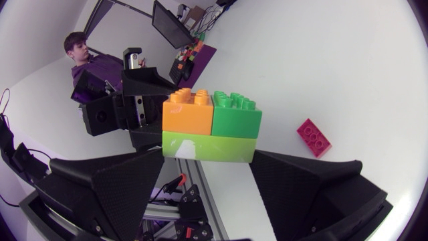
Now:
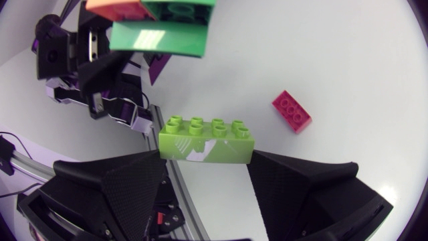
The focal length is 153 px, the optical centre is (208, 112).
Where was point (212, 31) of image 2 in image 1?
[237, 54]
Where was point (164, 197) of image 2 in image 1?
[194, 213]
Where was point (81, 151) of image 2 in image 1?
hidden
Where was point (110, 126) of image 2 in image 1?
hidden
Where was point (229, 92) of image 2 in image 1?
hidden
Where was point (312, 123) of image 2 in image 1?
[333, 149]
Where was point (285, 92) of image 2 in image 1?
[308, 120]
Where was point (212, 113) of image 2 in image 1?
hidden
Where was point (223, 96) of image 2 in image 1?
hidden
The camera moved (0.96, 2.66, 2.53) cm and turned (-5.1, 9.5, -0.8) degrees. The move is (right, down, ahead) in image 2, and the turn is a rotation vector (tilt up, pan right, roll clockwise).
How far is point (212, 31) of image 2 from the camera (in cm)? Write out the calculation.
In image 1: (237, 54)
Lens distortion: too large to triangulate
Depth by eye ≈ 48.4 cm
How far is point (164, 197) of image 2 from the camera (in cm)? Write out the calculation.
In image 1: (194, 213)
Lens distortion: too large to triangulate
Depth by eye ≈ 27.3 cm
